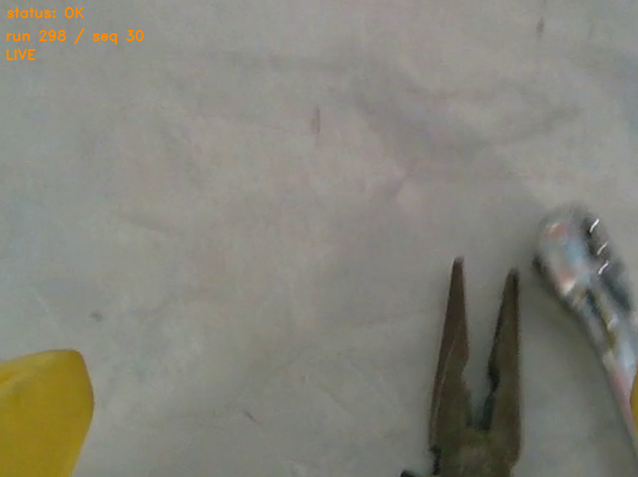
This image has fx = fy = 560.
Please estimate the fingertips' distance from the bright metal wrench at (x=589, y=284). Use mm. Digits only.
96
